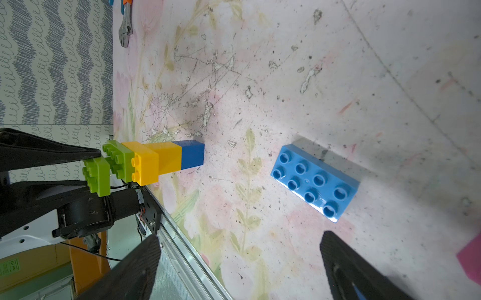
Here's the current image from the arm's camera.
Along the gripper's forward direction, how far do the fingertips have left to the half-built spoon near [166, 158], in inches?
about 4.7 inches
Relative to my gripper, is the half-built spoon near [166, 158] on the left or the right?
left
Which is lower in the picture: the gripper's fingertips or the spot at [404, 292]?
the spot at [404, 292]
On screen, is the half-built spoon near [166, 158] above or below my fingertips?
above
